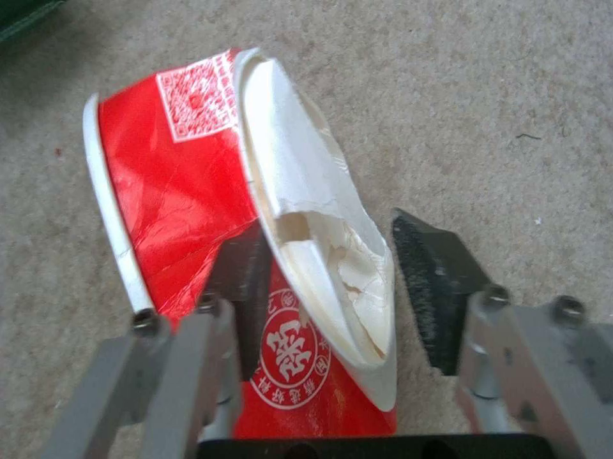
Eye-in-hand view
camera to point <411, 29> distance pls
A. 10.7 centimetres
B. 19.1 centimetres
B.
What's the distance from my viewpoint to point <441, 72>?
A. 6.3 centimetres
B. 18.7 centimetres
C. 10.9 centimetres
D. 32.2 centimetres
B.
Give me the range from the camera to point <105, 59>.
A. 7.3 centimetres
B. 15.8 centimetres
B.
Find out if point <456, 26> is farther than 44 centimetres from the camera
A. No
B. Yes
A.
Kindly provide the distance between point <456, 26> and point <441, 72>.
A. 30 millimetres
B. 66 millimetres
A.
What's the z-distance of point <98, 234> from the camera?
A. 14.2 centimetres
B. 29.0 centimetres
A.
